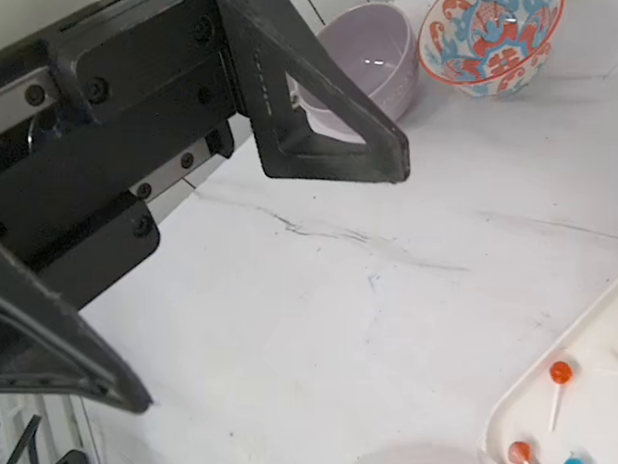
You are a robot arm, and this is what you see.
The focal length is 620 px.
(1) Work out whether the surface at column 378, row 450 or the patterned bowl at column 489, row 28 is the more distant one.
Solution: the patterned bowl at column 489, row 28
